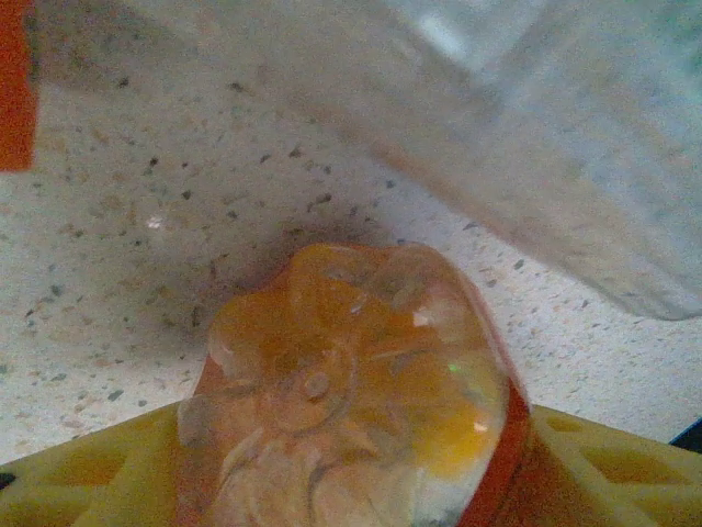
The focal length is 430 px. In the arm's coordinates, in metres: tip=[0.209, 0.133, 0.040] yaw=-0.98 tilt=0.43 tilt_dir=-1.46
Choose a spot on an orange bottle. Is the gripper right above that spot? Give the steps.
Orange bottle: at (351, 406)
Where the gripper would land: (316, 337)
Error right in the picture ≈ -0.005 m (measured parallel to the ground, though from here the point appears right of the landing spot)
Error up in the picture ≈ 0.024 m (measured parallel to the ground, though from here the point appears below the landing spot)
Picture right, in the arm's axes = (cos(yaw), sin(yaw)) = (cos(-0.98), sin(-0.98)) = (0.557, -0.830)
Picture up, in the arm's axes = (-sin(yaw), cos(yaw)) = (0.830, 0.557)
Move = error right × picture right + error up × picture up = -0.005 × (0.557, -0.830) + 0.024 × (0.830, 0.557) = (0.017, 0.018) m
Goal = tip + move = (0.209, 0.133) + (0.017, 0.018) = (0.226, 0.151) m
Length of the move = √(0.017² + 0.018²) = 0.025 m
Lined up (within 0.02 m)? 0.025 ≥ 0.02, so no
